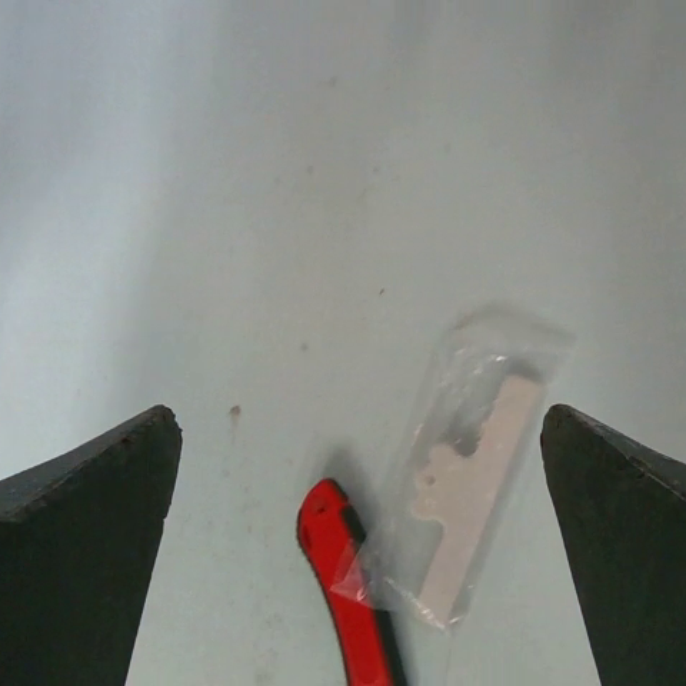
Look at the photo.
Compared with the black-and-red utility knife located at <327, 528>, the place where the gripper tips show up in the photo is higher.
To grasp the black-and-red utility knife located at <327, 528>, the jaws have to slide left.
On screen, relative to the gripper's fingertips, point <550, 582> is lower.
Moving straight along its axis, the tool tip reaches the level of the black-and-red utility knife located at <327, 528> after 0.067 m.
